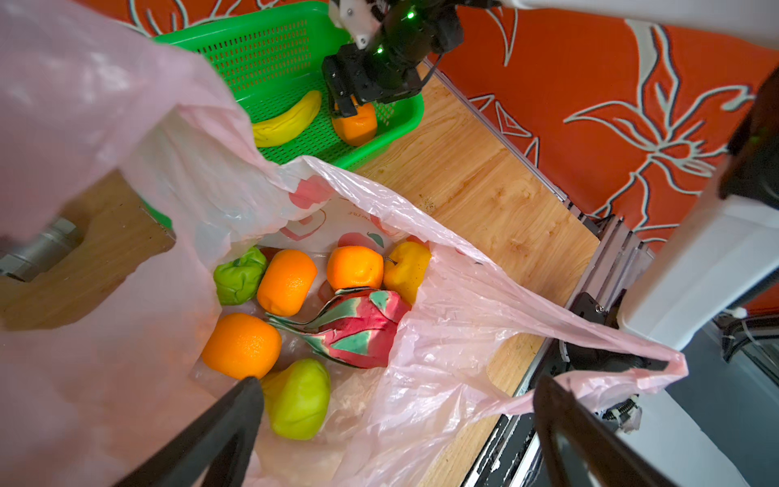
> If the gripper visits the orange seen at (358, 126) and then comes home, is the homeward part of the trip rightward as seen from the wrist camera?
yes
> Relative to the orange seen at (358, 126), does the gripper go toward or away from it when sliding slightly left in the camera's view?
toward
